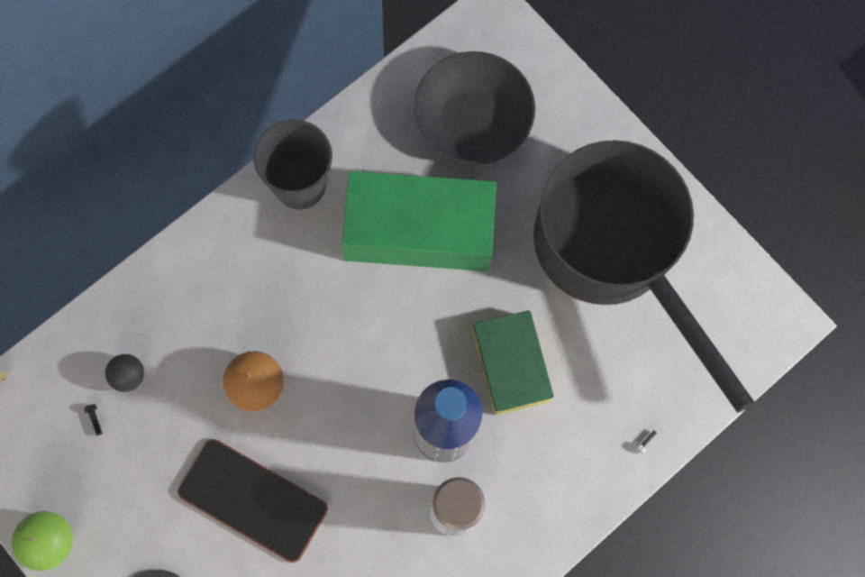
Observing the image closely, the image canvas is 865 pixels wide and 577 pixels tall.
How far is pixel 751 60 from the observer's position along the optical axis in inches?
94.83

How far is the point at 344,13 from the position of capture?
1.881m

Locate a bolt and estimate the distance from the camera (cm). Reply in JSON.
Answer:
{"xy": [94, 418], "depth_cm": 130.9}

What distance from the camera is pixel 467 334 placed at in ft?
4.441

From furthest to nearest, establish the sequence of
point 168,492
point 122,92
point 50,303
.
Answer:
point 50,303, point 122,92, point 168,492

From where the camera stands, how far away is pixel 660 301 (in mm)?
1274

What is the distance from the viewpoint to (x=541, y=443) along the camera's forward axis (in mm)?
1325

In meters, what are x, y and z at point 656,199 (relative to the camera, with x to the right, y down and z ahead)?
(0.266, -0.105, 1.395)

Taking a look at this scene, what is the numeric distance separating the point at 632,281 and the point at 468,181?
227 millimetres

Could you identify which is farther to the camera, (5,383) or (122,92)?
(122,92)

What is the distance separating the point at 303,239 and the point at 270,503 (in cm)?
30.7

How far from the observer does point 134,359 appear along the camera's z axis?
1304 millimetres

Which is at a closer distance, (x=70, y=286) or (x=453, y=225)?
(x=453, y=225)

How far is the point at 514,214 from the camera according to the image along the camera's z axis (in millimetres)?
1391

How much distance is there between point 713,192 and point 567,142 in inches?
39.47

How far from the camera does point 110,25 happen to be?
1433 mm

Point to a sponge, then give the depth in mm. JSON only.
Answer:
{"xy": [512, 362], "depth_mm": 1313}

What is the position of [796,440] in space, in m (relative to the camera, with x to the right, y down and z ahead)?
(0.685, 0.286, 2.217)

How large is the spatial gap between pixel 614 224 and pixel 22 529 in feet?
2.427
